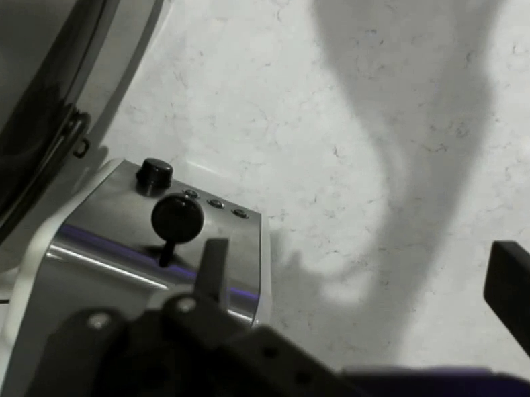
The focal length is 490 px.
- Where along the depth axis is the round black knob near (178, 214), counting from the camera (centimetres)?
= 30
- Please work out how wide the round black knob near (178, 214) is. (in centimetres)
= 3
